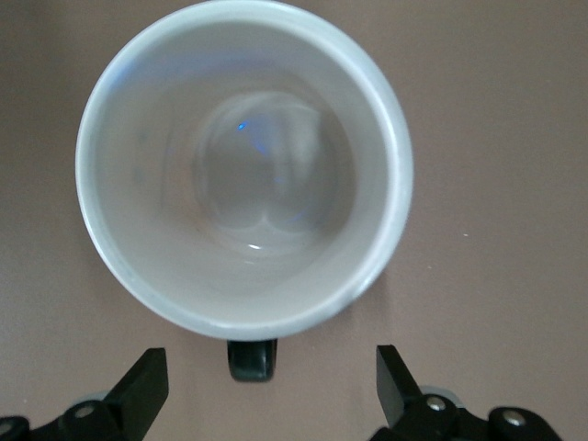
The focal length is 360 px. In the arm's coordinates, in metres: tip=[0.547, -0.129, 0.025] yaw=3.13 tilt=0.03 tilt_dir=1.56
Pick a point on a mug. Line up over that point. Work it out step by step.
Mug: pixel (243, 158)
Going straight down, the gripper lands at: (272, 351)
Gap right in the picture ≈ -0.015 m
Gap up in the picture ≈ 0.089 m
Picture right, in the arm's axes = (cos(yaw), sin(yaw)) = (cos(3.13), sin(3.13)) = (-1.000, 0.012)
Picture up, in the arm's axes = (-sin(yaw), cos(yaw)) = (-0.012, -1.000)
Move = gap right × picture right + gap up × picture up = -0.015 × (-1.000, 0.012) + 0.089 × (-0.012, -1.000) = (0.014, -0.089) m
New position = tip + move = (0.547, -0.129) + (0.014, -0.089) = (0.561, -0.218) m
Length of the move = √(0.014² + (-0.089)²) = 0.090 m
Lined up before moving (within 0.02 m)? 0.090 ≥ 0.02, so no
